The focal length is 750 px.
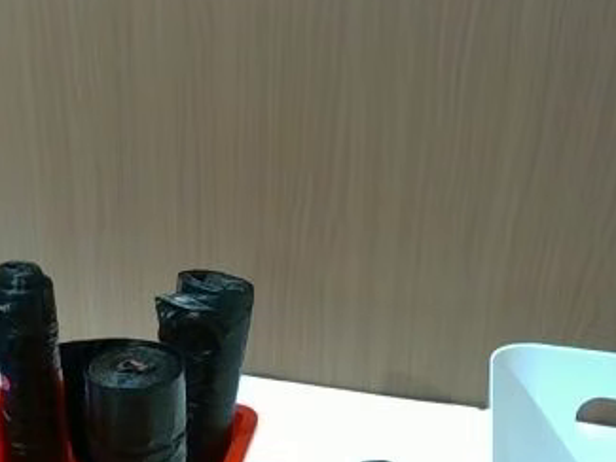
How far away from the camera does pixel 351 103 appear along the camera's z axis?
56.3 cm

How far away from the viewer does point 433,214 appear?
1.906 feet

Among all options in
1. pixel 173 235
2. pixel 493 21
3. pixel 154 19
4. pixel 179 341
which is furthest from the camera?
pixel 173 235

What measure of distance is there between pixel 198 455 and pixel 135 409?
0.415ft

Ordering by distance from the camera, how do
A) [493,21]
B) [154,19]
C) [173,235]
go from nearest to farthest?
[493,21] → [154,19] → [173,235]

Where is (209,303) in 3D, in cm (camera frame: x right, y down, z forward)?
(-5.6, 4.1, 41.5)

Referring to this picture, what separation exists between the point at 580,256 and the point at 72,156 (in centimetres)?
40.3

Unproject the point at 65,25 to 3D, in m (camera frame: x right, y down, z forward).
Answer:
(-0.193, -0.165, 0.579)

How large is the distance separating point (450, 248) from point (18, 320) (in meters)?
0.324

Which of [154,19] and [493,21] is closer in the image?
[493,21]

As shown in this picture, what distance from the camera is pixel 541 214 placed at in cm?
56.7

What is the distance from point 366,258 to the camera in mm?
602

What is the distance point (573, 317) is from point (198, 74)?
1.103 feet

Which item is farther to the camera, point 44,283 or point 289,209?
point 289,209

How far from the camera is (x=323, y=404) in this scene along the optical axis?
0.618m

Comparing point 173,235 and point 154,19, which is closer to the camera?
point 154,19

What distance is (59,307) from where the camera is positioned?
2.184 feet

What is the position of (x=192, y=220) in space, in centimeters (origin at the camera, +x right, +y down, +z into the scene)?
(-9.6, -0.9, 61.5)

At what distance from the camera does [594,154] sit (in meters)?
0.546

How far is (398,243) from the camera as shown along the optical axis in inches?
23.34

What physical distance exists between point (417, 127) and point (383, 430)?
0.759 ft

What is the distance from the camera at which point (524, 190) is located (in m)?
0.563

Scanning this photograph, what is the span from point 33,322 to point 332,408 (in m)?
0.275
